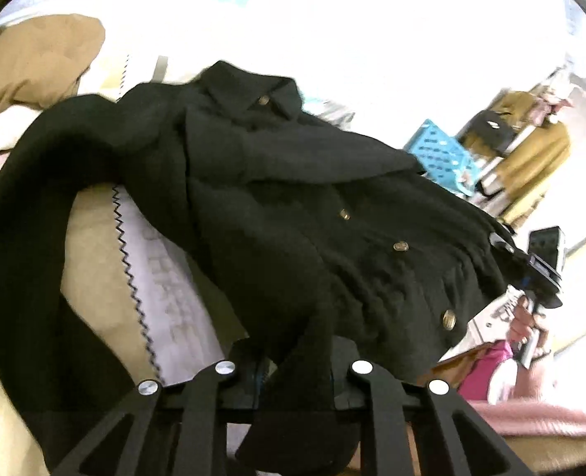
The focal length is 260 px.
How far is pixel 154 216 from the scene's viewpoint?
178mm

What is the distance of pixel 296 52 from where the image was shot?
42.9cm

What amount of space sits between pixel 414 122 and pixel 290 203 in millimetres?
813

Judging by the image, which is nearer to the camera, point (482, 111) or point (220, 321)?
point (220, 321)

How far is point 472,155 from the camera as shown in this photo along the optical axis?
989 millimetres

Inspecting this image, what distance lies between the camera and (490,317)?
1484 millimetres

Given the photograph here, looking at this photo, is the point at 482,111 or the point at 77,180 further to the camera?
the point at 482,111

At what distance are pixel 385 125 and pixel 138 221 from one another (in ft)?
2.623

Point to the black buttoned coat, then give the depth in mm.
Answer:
(291,202), 244 mm

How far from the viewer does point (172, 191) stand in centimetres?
17.3

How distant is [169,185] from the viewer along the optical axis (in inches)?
6.82

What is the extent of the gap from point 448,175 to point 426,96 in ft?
0.978

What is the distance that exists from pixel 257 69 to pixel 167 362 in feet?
1.673

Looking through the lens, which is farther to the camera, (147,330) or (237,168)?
(237,168)

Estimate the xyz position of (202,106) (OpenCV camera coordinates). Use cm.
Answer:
(-9.8, -14.4, 24.1)

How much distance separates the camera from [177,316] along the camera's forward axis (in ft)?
0.514

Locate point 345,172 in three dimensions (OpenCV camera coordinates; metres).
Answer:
(0.062, -0.079, 0.294)

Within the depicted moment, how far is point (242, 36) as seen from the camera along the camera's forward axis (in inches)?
13.87
